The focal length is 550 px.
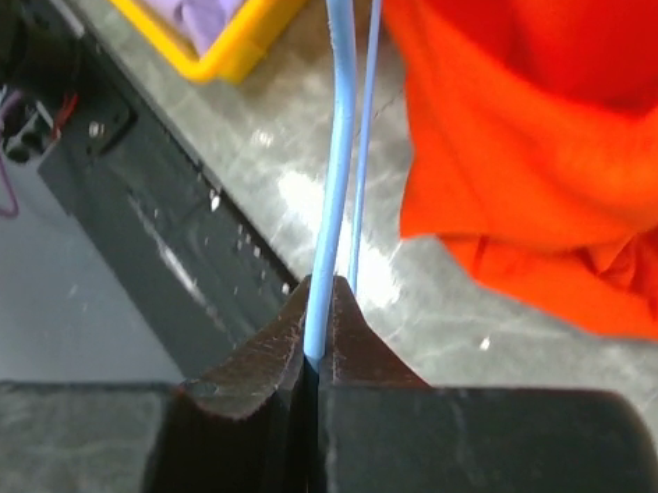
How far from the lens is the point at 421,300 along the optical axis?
1.276 ft

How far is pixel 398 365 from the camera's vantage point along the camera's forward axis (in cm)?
8.6

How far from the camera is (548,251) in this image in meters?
0.311

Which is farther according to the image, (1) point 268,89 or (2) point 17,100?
(2) point 17,100

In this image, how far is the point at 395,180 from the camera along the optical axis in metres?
0.401

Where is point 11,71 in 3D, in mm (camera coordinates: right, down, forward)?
(-263, -145, 451)

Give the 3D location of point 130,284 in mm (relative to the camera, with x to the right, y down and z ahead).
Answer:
(-171, 33, 478)

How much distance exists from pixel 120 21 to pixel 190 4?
110 mm

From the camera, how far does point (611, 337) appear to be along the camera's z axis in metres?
0.343

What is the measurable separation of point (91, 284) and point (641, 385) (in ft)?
1.442

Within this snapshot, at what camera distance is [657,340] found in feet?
1.094

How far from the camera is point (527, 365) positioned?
1.184 feet

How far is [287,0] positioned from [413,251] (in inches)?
8.37

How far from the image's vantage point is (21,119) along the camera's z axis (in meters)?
0.535

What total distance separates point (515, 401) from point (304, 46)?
438 mm

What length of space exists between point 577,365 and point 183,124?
0.362 m

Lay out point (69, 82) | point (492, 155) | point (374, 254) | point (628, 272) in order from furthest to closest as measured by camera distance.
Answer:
point (69, 82), point (374, 254), point (628, 272), point (492, 155)

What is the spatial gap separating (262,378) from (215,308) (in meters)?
0.376

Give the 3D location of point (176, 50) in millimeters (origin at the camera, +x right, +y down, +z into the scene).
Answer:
(-114, -147, 405)

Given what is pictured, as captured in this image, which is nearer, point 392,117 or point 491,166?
point 491,166

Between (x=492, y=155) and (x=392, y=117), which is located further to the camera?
(x=392, y=117)

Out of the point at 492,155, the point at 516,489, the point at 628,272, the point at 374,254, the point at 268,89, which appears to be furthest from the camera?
the point at 268,89

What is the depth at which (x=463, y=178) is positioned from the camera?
0.309 m
